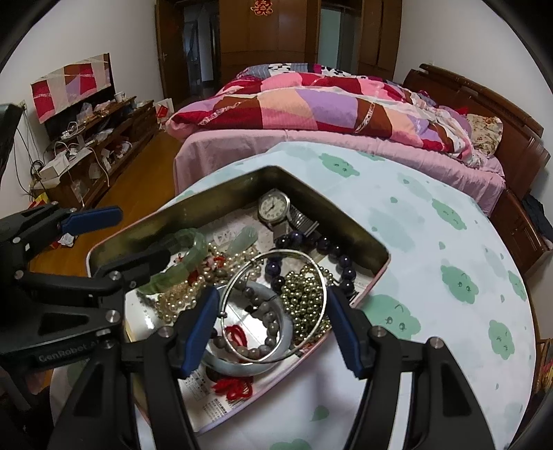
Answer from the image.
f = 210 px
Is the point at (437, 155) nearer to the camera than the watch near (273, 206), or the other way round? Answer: The watch near (273, 206).
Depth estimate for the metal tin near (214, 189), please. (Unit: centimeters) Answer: 18.2 cm or so.
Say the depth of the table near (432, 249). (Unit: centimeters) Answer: Maybe 19.9 cm.
